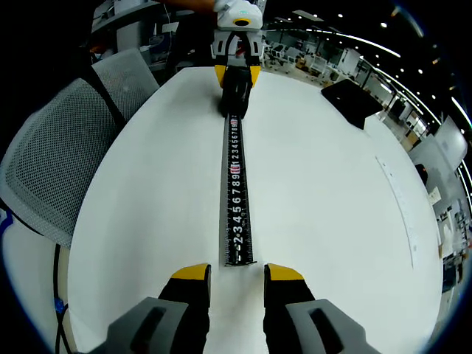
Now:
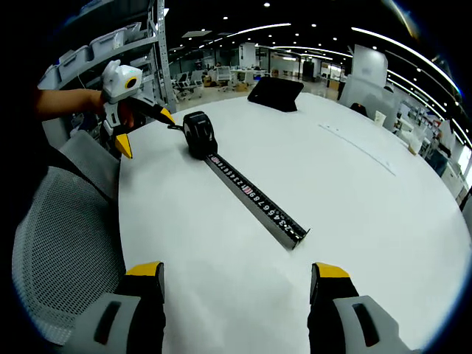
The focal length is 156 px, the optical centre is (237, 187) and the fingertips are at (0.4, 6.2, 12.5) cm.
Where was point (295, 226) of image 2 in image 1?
[246, 244]
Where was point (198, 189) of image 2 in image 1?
[195, 142]
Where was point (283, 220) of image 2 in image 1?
[240, 228]
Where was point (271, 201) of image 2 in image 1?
[247, 197]
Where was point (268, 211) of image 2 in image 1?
[234, 205]
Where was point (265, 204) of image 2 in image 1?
[238, 196]
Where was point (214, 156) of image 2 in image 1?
[236, 119]
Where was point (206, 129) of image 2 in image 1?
[239, 85]
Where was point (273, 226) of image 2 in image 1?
[224, 226]
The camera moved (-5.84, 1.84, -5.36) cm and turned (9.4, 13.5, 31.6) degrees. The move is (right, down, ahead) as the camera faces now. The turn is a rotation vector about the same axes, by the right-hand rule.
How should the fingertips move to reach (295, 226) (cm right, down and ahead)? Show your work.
Match in image 1: (246, 244)
Lens distortion: small
With the camera's turn undone = (246, 244) rotated by (-9.4, -13.5, -31.6) degrees = (248, 269)
Disparity in x = 248 − 295 = -47 px
Pixels from centre = 248 − 237 = 11 px
Depth = (focal length × move right − pixels from centre × move ahead) ÷ disparity = (156 × (-5.84) − 11 × (-5.36)) ÷ (-47) = (-911.04 − (-58.96)) ÷ (-47) = -852.08 ÷ (-47) = 18.1 cm
Right of the camera ≈ 7.1 cm
Down from the camera ≈ 4.8 cm
From the fingertips = (right, down, depth) − fingertips = (7.1, 4.8, 18.1) − (0.4, 6.2, 12.5) = (6.7, -1.4, 5.6) cm
Between the fingers? no
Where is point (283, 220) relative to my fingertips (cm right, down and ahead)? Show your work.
Match in image 1: (240, 228)
Lens distortion: small
With the camera's turn undone = (240, 228) rotated by (-9.4, -13.5, -31.6) degrees = (234, 258)
Disparity in x = 234 − 283 = -49 px
Pixels from centre = 234 − 237 = -3 px
Depth = (focal length × move right − pixels from centre × move ahead) ÷ disparity = (156 × (-5.84) − (-3) × (-5.36)) ÷ (-49) = (-911.04 − 16.08) ÷ (-49) = -927.12 ÷ (-49) = 18.9 cm
Right of the camera ≈ 5.8 cm
Down from the camera ≈ 4.2 cm
From the fingertips = (right, down, depth) − fingertips = (5.8, 4.2, 18.9) − (0.4, 6.2, 12.5) = (5.4, -2.0, 6.4) cm
Between the fingers? no
